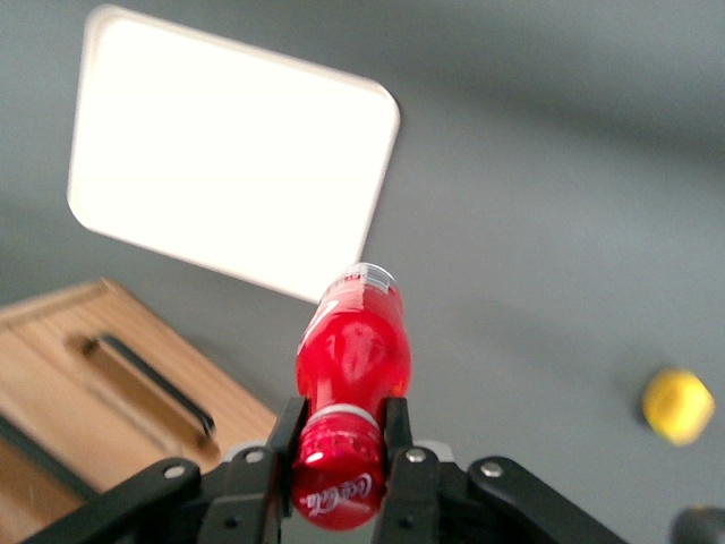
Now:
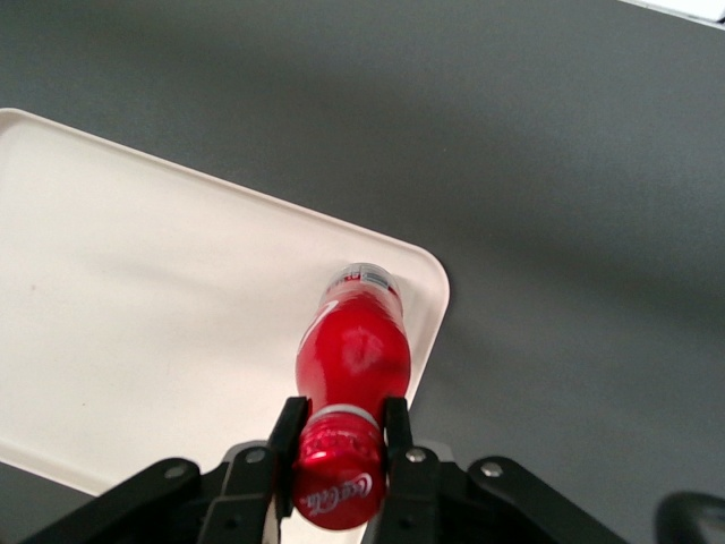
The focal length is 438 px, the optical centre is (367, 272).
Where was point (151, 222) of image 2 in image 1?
[208, 89]
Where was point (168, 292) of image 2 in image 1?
[222, 136]
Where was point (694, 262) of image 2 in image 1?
[565, 96]
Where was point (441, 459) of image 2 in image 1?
on the gripper
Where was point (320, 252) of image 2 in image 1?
[317, 103]
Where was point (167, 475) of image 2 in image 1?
on the gripper
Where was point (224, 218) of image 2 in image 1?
[255, 83]
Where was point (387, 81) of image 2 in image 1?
out of view
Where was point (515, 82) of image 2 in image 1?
out of view
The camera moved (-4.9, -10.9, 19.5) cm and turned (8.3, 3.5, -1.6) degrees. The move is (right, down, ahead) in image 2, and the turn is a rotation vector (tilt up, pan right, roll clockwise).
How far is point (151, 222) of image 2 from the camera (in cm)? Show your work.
In image 1: (208, 89)
Lens distortion: small
Corrected for the turn = (208, 89) rotated by (-8.3, -3.5, 1.6) degrees = (190, 152)
Shift in y = 152 - 222 = -70 px
Pixels from centre = 152 - 272 = -120 px
Depth = (focal length × move down - pixels from centre × move ahead) / shift = (438 × (-10.9) - (-120) × 19.5) / (-70) = (-4774.2 - (-2340)) / (-70) = -2434.2 / (-70) = 34.8 cm
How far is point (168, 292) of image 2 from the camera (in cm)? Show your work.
In image 1: (222, 136)
Lens distortion: small
Corrected for the turn = (222, 136) rotated by (-8.3, -3.5, 1.6) degrees = (200, 197)
Shift in y = 197 - 292 = -95 px
Pixels from centre = 197 - 272 = -75 px
Depth = (focal length × move down - pixels from centre × move ahead) / shift = (438 × (-10.9) - (-75) × 19.5) / (-95) = (-4774.2 - (-1462.5)) / (-95) = -3311.7 / (-95) = 34.9 cm
